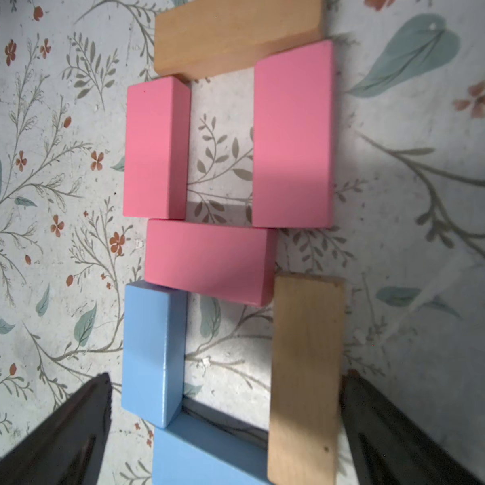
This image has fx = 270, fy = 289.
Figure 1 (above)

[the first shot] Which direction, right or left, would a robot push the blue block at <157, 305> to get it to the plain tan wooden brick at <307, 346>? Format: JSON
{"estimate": "right"}

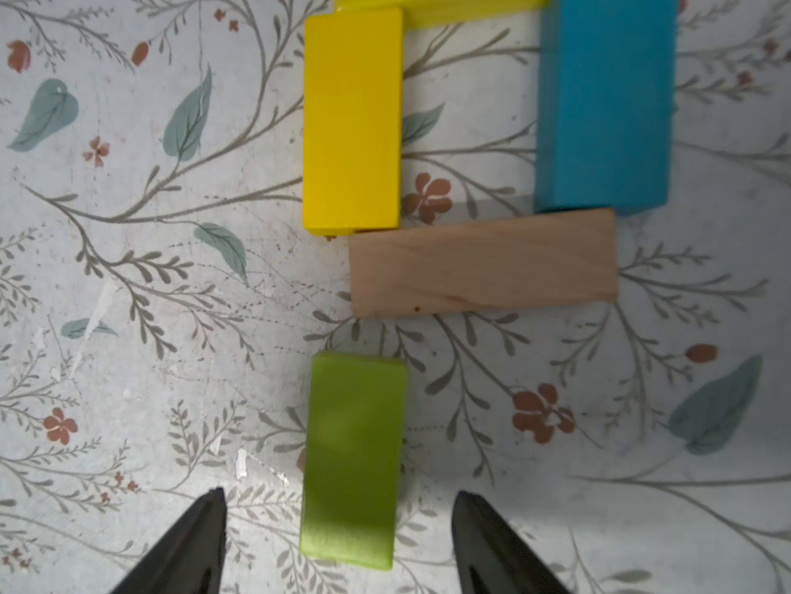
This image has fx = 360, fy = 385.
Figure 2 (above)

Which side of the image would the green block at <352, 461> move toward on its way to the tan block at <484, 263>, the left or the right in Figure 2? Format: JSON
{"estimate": "right"}

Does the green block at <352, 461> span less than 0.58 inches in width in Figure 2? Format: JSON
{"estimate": false}

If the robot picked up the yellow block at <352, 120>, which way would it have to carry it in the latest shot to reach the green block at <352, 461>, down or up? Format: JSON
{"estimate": "down"}

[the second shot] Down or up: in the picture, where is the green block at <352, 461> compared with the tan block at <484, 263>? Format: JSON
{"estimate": "down"}

